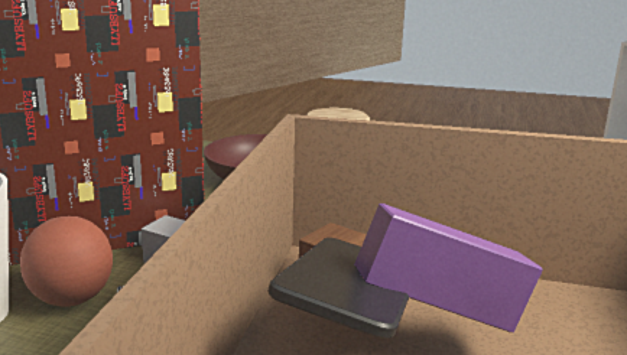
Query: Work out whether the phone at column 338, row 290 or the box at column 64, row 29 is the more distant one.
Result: Given the phone at column 338, row 290 and the box at column 64, row 29, the farther one from the lens is the box.
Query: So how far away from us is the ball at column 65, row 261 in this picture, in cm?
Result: In this image, the depth of the ball at column 65, row 261 is roughly 43.9 cm.
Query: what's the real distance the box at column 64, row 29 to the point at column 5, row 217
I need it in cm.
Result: The estimated distance from the point at column 5, row 217 to the box at column 64, row 29 is 15.2 cm.
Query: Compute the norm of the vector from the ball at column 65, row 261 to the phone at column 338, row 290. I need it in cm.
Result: The segment joining the ball at column 65, row 261 and the phone at column 338, row 290 has a length of 20.0 cm.
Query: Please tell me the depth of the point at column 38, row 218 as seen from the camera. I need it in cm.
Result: The point at column 38, row 218 has a depth from the camera of 52.2 cm.
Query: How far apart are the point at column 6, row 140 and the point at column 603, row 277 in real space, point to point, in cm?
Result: Going straight from the point at column 6, row 140 to the point at column 603, row 277 covers 47.5 cm.
